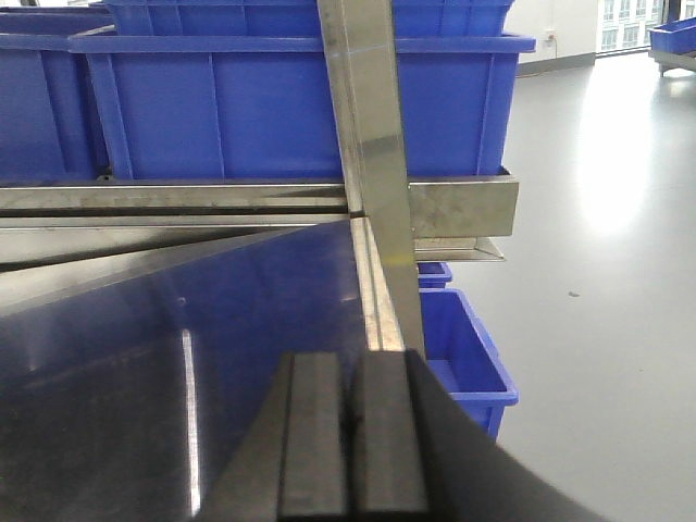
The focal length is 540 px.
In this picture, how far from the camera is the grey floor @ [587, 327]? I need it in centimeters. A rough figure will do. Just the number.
137
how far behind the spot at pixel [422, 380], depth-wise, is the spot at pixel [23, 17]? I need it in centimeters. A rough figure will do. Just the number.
57
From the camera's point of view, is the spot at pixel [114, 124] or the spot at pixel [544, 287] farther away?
spot at pixel [544, 287]
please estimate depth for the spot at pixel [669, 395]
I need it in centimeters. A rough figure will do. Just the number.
115
